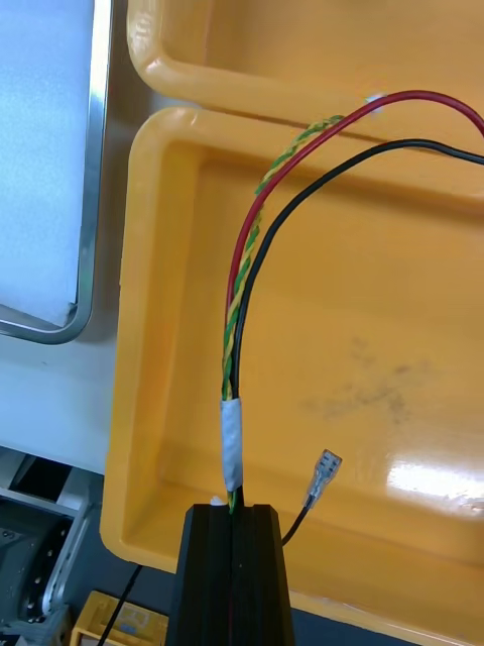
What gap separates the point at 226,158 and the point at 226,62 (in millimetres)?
56

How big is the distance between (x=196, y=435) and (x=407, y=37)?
0.296 meters

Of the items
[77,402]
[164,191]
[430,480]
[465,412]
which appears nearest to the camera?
[164,191]

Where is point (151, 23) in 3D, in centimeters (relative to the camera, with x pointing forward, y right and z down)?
(17.3, -3.6, -13.1)

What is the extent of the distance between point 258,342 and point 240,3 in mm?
204

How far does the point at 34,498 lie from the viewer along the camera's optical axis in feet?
2.004

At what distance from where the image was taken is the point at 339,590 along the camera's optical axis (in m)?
0.286

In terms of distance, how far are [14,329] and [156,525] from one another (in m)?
0.182

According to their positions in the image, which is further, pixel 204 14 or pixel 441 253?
pixel 441 253

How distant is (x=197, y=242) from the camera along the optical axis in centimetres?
26.9

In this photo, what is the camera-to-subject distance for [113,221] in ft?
0.906

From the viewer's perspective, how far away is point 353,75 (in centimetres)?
22.2

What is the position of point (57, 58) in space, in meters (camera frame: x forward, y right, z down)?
(0.236, -0.105, -0.159)

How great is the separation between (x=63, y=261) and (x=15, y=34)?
137mm

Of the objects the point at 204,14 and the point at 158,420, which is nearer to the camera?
the point at 204,14

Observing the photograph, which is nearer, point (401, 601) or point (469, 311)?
point (469, 311)

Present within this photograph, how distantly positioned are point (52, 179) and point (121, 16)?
0.344 feet

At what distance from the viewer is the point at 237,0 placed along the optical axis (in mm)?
218

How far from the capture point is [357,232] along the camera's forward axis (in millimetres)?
251

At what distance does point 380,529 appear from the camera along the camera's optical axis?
0.327 metres

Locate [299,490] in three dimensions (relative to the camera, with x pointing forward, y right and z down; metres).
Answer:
(0.325, 0.054, 0.137)

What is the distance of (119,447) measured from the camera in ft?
0.844

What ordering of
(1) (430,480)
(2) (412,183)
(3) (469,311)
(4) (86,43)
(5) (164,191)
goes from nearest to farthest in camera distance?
(2) (412,183) < (5) (164,191) < (4) (86,43) < (3) (469,311) < (1) (430,480)
